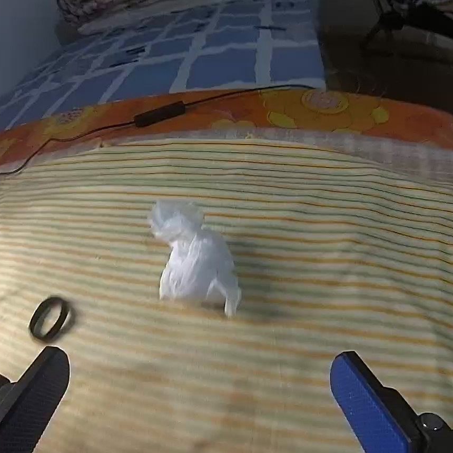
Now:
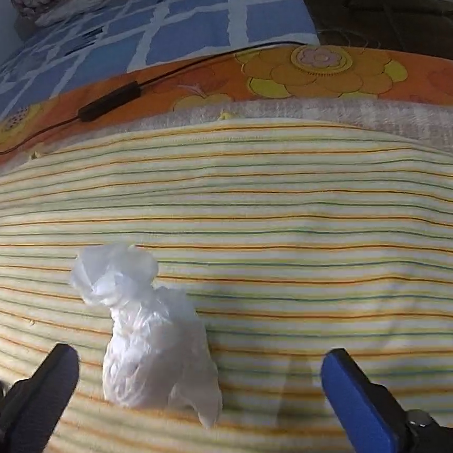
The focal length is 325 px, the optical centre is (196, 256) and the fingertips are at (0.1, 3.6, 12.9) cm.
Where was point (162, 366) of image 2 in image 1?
[206, 269]
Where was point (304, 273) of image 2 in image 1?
[293, 235]
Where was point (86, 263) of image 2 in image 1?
[161, 208]
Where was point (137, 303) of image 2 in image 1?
[193, 234]
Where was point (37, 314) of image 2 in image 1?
[102, 252]
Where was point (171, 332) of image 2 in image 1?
[214, 250]
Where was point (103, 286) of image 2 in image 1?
[172, 223]
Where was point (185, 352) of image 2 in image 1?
[221, 263]
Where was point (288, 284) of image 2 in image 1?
[283, 240]
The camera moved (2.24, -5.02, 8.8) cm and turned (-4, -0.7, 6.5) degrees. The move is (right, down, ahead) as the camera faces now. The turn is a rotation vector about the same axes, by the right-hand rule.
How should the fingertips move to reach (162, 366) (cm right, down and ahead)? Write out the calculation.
In image 1: (206, 269)
Lens distortion: small
Without the rotation = (206, 269) rotated by (4, 0.7, -6.5) degrees = (210, 245)
Shift in y = 245 - 366 = -121 px
Pixels from centre = 245 - 256 = -11 px
Depth = (focal length * move down - pixels from centre * move ahead) / shift = (325 * (-5.02) - (-11) * 8.8) / (-121) = (-1631.5 - (-96.8)) / (-121) = -1534.7 / (-121) = 12.7 cm
Right of the camera: about -1.4 cm
Down from the camera: about 4.5 cm
Offset = (right, down, depth) - fingertips = (-1.4, 4.5, 12.7) - (0.1, 3.6, 12.9) = (-1.5, 0.9, -0.2) cm
Is that point where the fingertips would close? yes
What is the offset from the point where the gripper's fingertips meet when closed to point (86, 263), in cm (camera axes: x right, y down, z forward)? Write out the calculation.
In image 1: (161, 208)
Lens distortion: small
Without the rotation = (161, 208) rotated by (4, 0.7, -6.5) degrees = (158, 189)
Shift in y = 189 - 263 = -74 px
Pixels from centre = 189 - 256 = -67 px
Depth = (focal length * move down - pixels from centre * move ahead) / shift = (325 * (-5.02) - (-67) * 8.8) / (-74) = (-1631.5 - (-589.6)) / (-74) = -1041.9 / (-74) = 14.1 cm
Right of the camera: about -5.0 cm
Down from the camera: about 0.3 cm
Offset = (right, down, depth) - fingertips = (-5.0, 0.3, 14.1) - (0.1, 3.6, 12.9) = (-5.1, -3.3, 1.2) cm
Is that point where the fingertips would close? no
